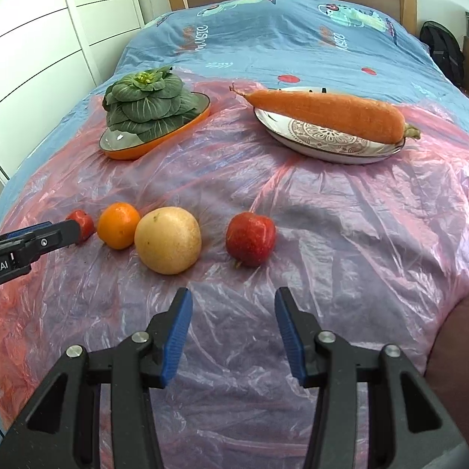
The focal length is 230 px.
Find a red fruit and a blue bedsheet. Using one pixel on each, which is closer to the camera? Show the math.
Red fruit: pixel (251, 233), depth ≈ 14.5 cm
Blue bedsheet: pixel (276, 40), depth ≈ 56.3 cm
Comparison: 14.5 < 56.3
Closer: red fruit
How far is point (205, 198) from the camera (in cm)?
19.3
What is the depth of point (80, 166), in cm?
26.7
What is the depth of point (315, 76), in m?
0.35
